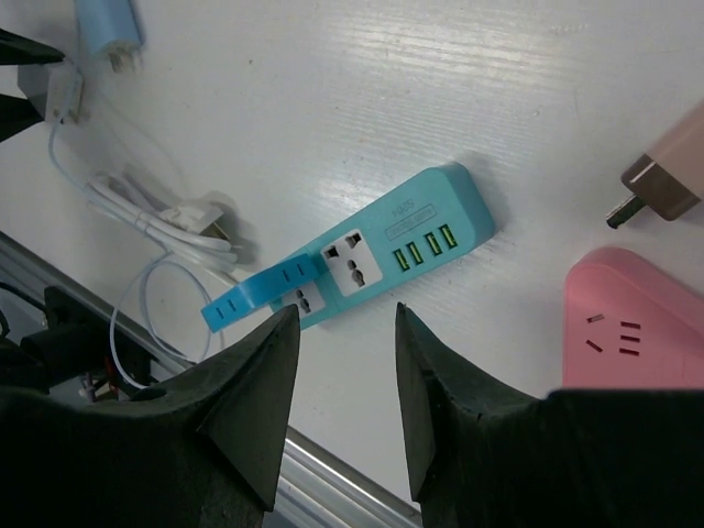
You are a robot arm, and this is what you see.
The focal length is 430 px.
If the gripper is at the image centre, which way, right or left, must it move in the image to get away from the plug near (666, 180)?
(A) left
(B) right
A
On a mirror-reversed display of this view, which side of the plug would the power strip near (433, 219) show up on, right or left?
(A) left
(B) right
B
